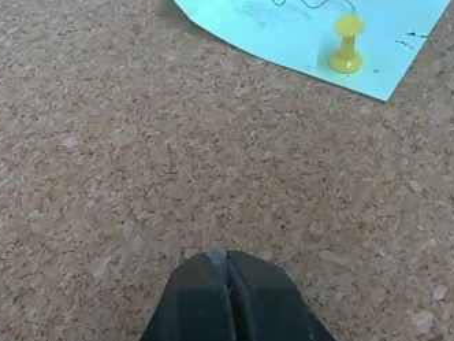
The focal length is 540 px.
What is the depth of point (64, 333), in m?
0.10
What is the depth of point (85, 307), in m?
0.10
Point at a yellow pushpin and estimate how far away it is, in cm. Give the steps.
Location: (345, 60)
Endpoints: (345, 73), (347, 14)
Size in pixels = √((347 − 345)² + (73 − 14)²) = 59 px
Real size ≈ 1.4 cm
Distance from the camera = focal length × real size / size in pixels = 540 × 1.4 / 59 = 12.8 cm
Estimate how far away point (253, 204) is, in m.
0.12
